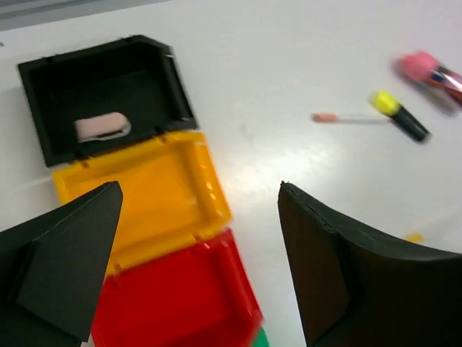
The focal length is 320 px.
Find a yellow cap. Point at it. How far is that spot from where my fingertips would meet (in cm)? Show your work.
Where the fingertips would meet: at (196, 190), depth: about 14.9 cm
Yellow cap: at (383, 101), depth: about 49.4 cm
Forward = object depth - fingertip depth = 49.4 - 14.9 = 34.5 cm
Right of the fingertips: about 27.4 cm
Down from the fingertips: about -9.5 cm
Straight-line distance = sqrt(forward^2 + right^2 + down^2) = sqrt(34.5^2 + 27.4^2 + (-9.5)^2) = 45.1 cm
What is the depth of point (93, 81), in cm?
42.4
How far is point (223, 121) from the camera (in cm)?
45.3
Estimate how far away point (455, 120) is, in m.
0.52
